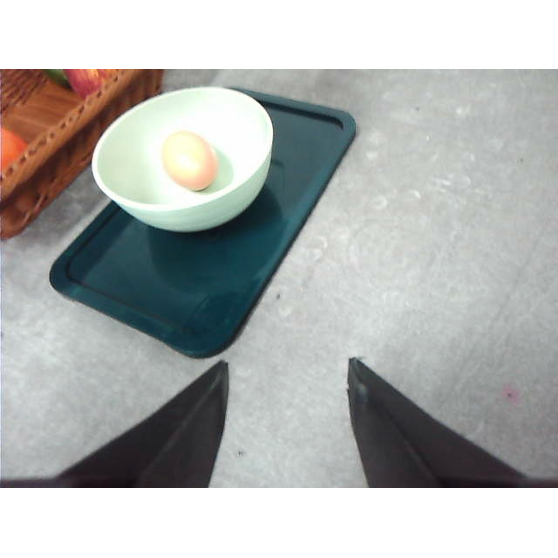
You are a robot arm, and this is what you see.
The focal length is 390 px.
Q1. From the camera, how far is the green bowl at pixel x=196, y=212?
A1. I'd estimate 26.8 centimetres.

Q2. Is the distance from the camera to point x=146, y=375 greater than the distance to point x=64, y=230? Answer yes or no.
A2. no

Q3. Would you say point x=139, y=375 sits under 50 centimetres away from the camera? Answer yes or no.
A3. yes

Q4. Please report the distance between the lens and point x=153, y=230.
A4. Roughly 32.7 centimetres from the viewpoint.

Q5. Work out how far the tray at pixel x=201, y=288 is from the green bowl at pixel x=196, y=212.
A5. Somewhere around 5.7 centimetres.

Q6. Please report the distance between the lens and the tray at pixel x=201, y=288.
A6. It's roughly 29.1 centimetres from the lens.

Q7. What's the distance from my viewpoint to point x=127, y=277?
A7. Somewhere near 30.3 centimetres.

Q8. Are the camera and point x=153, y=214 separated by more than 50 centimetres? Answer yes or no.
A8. no

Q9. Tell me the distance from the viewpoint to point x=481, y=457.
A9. Maybe 7.2 centimetres.

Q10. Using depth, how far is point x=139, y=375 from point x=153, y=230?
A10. Somewhere around 12.3 centimetres.

